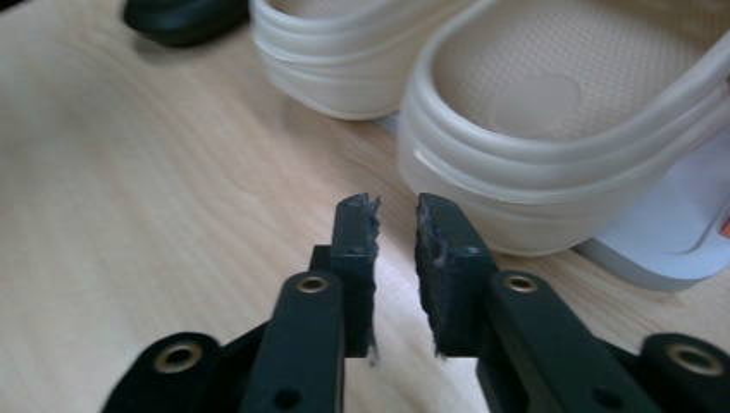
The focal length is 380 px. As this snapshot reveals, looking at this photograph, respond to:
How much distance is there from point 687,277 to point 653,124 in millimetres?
64

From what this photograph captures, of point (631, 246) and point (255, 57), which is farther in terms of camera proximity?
point (255, 57)

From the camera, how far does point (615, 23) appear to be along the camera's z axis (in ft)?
0.481

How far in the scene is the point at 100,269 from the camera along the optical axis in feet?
0.572

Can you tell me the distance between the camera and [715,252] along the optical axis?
132mm

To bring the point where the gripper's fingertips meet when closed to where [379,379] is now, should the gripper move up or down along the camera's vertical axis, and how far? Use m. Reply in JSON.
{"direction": "down", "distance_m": 0.056}

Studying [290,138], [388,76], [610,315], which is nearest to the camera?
[610,315]

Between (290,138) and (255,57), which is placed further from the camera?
(255,57)

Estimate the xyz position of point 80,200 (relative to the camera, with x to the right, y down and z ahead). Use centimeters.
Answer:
(-15.1, -0.3, 19.8)

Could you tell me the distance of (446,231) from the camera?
0.083 m

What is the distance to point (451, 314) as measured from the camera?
0.259ft

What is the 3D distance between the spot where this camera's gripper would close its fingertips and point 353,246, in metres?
0.034

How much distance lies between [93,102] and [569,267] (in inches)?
11.23

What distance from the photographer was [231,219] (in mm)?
179

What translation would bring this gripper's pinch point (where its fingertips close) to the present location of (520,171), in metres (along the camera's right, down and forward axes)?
(0.034, -0.016, -0.010)

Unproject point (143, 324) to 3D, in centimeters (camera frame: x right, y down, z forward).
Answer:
(-9.3, 5.0, 15.7)

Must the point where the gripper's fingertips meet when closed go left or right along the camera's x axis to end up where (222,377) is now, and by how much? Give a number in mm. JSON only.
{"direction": "left", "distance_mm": 31}

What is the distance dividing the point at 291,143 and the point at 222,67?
0.284ft

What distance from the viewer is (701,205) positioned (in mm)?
142

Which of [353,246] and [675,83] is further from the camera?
[675,83]

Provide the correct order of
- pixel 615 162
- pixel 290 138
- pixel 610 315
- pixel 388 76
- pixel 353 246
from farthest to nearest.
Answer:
1. pixel 290 138
2. pixel 388 76
3. pixel 610 315
4. pixel 615 162
5. pixel 353 246

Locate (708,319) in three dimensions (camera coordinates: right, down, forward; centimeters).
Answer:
(12.2, 4.0, 13.2)

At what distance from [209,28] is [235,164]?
109 millimetres

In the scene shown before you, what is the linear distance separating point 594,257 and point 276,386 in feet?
0.458

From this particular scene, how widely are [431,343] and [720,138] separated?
0.490 ft

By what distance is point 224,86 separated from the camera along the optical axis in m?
0.230

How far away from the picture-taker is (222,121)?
214 mm
